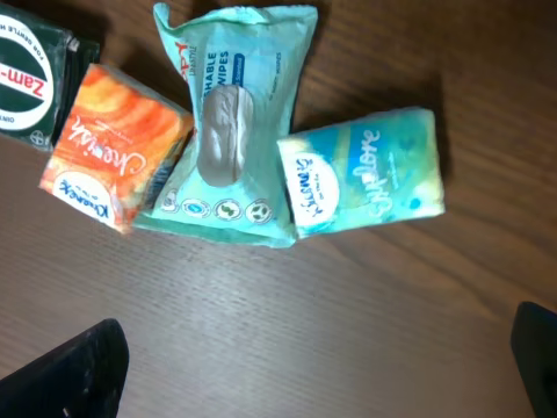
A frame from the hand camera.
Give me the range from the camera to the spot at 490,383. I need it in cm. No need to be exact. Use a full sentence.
Relative to the camera, the spot at 490,383 sits at a depth of 22 cm.
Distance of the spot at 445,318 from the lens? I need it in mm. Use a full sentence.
The depth of the spot at 445,318 is 216 mm.
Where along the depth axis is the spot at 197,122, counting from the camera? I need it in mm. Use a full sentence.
The depth of the spot at 197,122 is 172 mm.
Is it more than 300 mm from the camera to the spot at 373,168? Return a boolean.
false
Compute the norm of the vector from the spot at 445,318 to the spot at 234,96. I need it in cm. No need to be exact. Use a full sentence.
As the crow flies, the spot at 445,318 to the spot at 234,96 is 17 cm.
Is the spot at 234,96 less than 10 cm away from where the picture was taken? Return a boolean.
false
